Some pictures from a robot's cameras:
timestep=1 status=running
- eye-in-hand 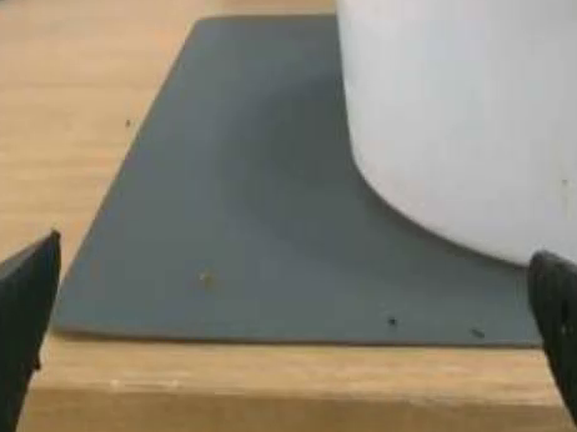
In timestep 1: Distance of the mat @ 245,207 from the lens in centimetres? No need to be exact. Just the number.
29

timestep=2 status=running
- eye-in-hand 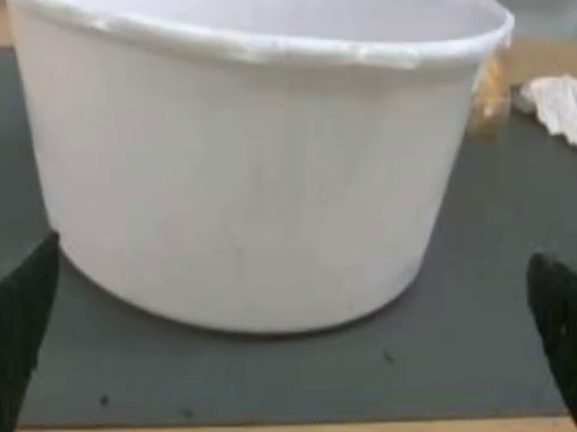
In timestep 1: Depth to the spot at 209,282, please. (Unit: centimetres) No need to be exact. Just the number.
24

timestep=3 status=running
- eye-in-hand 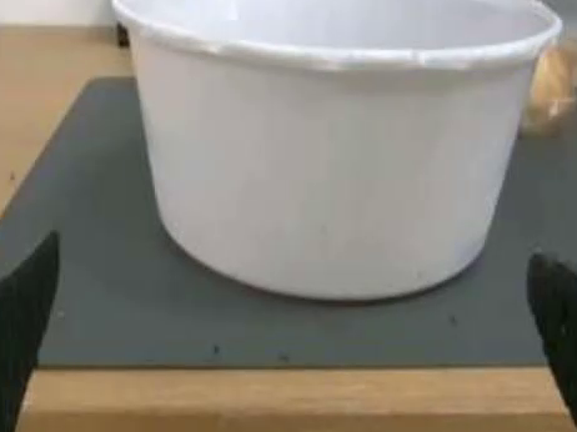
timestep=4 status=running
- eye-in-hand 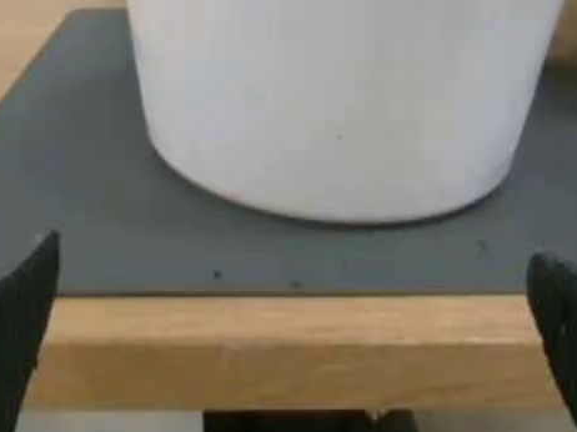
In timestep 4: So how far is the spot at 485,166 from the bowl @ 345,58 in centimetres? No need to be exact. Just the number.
9

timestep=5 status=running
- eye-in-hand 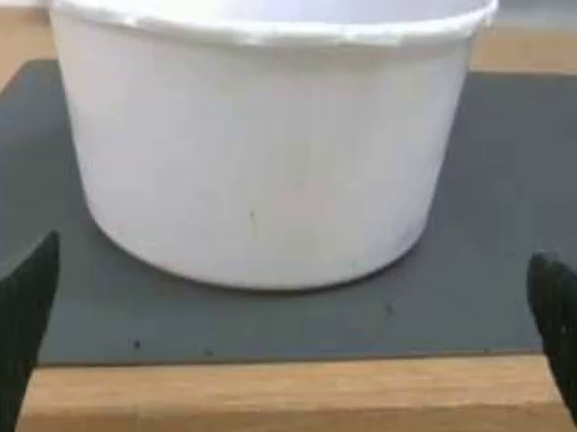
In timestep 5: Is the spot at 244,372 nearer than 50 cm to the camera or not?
Yes.

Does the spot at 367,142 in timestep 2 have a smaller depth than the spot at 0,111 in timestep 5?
Yes.

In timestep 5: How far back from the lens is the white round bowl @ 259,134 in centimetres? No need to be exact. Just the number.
24

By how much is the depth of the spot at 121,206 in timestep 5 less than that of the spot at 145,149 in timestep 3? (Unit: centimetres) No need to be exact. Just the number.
17

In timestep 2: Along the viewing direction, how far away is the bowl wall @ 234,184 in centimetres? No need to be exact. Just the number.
21

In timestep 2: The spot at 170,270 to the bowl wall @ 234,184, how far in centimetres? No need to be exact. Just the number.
4

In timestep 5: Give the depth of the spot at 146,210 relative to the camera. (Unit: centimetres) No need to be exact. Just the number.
26

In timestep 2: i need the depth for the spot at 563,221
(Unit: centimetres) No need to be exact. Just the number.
37

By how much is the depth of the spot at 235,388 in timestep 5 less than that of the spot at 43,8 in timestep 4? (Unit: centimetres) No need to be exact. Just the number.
33

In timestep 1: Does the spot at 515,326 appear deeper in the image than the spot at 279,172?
No.

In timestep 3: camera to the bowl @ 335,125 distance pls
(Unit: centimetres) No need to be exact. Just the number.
25

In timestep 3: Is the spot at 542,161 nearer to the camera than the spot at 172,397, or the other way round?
spot at 172,397

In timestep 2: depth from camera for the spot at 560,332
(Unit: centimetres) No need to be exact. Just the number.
11

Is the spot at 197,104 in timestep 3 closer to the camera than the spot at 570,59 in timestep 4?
Yes.

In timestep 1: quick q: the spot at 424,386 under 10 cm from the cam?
No.

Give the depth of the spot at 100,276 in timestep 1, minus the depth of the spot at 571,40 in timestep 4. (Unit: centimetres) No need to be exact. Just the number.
-23

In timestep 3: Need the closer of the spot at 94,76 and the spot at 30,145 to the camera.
spot at 30,145

